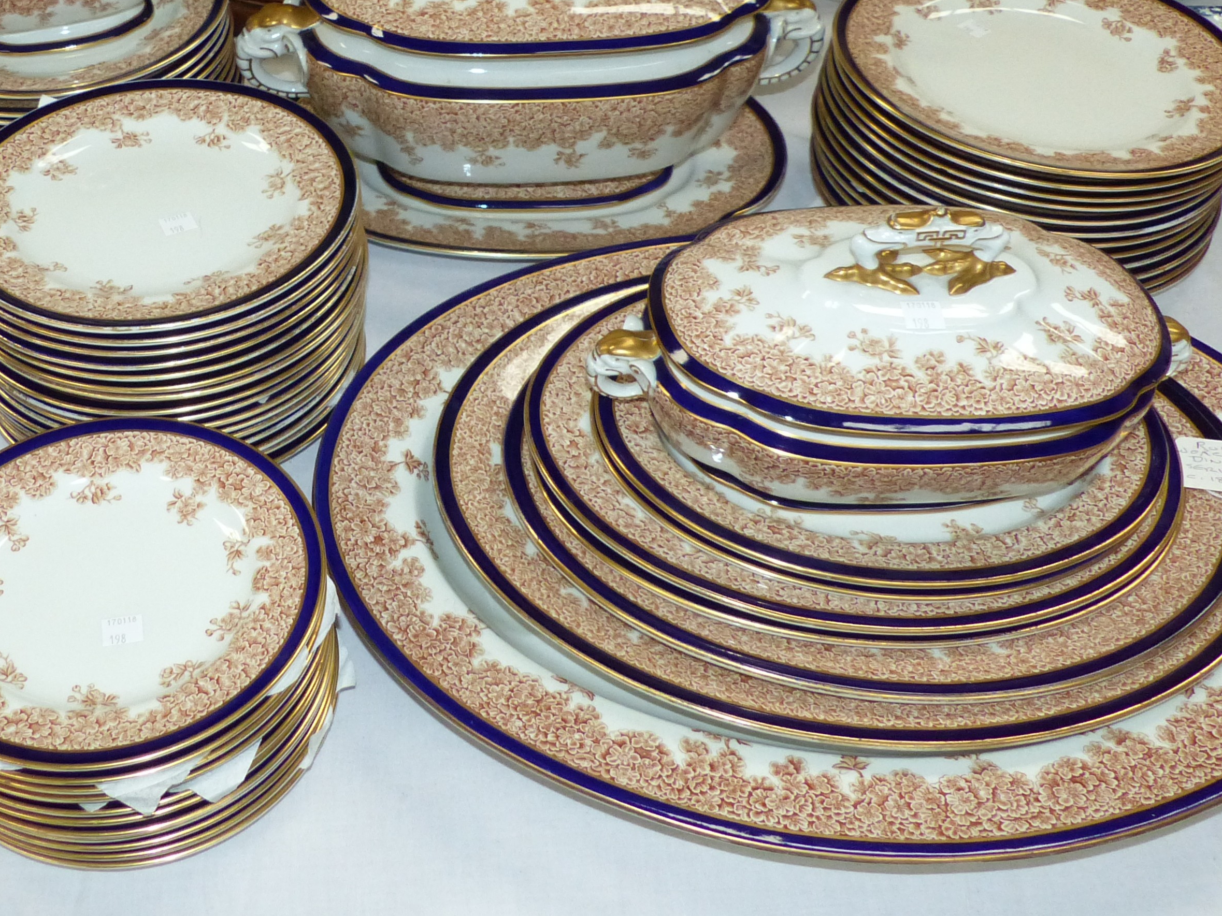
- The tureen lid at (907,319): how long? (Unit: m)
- I'd put the tureen lid at (907,319) at 0.225 m.
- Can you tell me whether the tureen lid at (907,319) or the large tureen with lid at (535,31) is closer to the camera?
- the tureen lid
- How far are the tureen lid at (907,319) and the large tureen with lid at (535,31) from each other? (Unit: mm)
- My estimate is 313 mm.
